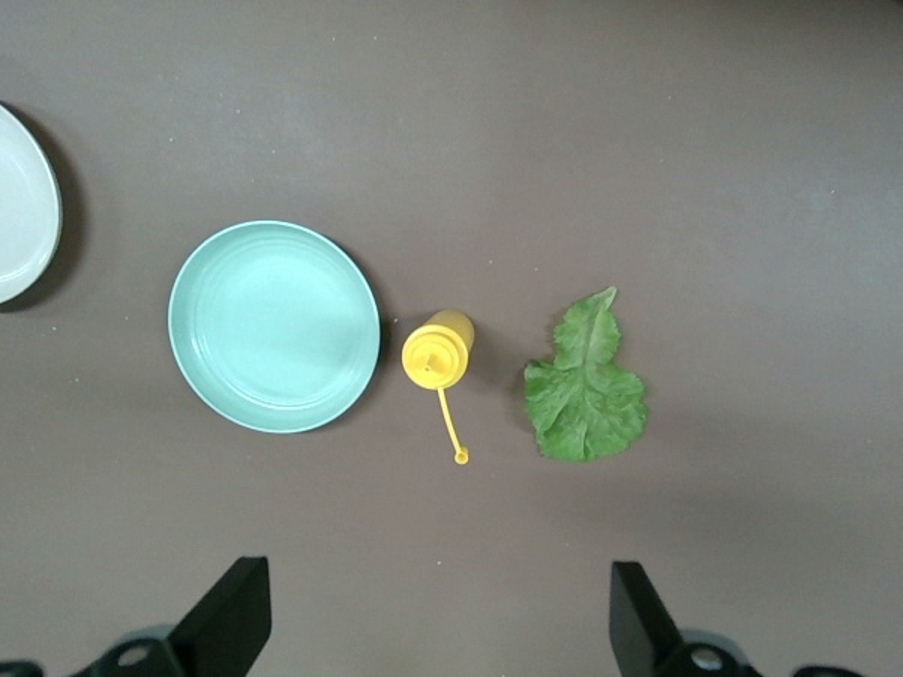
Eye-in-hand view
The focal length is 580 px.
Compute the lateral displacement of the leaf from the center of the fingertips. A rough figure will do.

Right: 11 cm.

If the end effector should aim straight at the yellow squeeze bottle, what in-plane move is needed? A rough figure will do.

Left: 2 cm, up: 4 cm.

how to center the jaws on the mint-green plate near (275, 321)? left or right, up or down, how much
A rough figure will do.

Left: 18 cm, up: 5 cm.

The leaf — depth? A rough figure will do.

Roughly 56 cm.

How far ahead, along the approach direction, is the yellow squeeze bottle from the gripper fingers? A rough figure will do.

Roughly 25 cm.

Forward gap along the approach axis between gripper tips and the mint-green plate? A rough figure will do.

Roughly 40 cm.

